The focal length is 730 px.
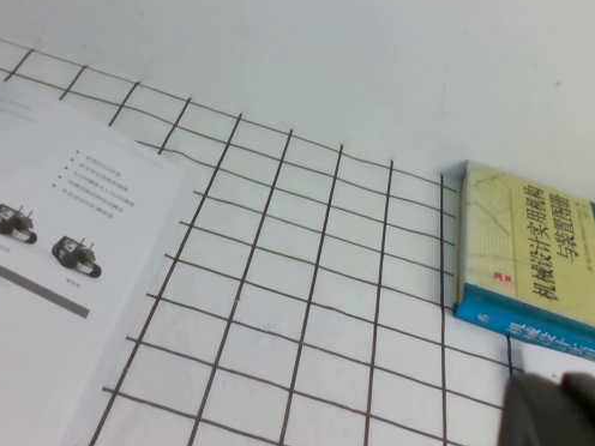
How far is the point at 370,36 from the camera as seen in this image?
580 mm

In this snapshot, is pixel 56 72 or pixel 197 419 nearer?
pixel 197 419

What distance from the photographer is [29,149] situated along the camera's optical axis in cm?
48.6

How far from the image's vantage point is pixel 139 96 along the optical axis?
1.997 feet

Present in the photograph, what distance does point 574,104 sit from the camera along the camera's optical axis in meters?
0.597

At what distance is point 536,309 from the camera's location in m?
0.512

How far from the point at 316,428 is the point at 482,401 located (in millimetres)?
118

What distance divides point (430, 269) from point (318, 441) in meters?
0.186

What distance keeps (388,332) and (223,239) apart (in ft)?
0.428

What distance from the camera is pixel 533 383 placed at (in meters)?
0.111

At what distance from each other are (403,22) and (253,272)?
231mm

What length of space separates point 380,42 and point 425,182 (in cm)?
12.8

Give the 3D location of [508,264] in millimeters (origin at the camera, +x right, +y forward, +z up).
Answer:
(155, 545, -31)

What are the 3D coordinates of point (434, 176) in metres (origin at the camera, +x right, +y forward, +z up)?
(0.120, 0.646, 0.041)

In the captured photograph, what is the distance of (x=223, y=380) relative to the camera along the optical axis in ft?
1.389

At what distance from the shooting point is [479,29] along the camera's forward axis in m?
0.565

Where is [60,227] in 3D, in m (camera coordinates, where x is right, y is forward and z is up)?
(-0.148, 0.451, -0.003)

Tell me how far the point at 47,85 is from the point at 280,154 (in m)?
0.196

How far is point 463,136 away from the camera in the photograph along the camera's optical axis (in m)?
0.629

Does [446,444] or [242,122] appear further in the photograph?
[242,122]

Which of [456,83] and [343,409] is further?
[456,83]
